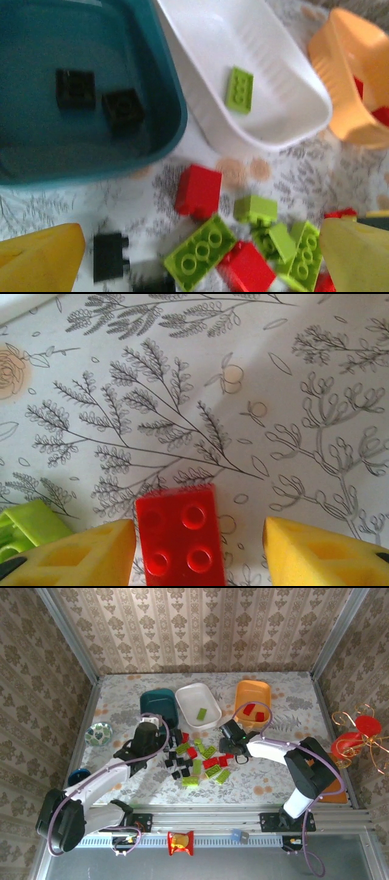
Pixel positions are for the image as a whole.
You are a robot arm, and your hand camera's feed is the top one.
The teal tub near (91,161) is positioned to the gripper's left.
